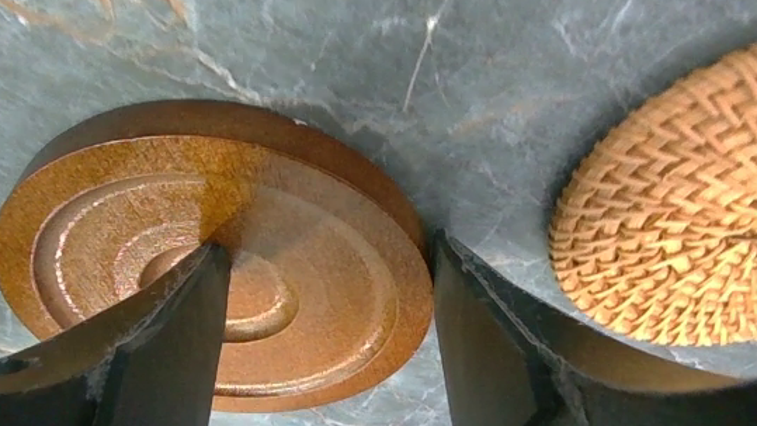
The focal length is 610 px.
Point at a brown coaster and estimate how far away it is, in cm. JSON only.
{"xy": [170, 175], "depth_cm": 12.9}
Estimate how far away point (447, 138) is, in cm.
13.1
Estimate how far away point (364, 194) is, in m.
0.130
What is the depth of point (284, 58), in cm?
11.9
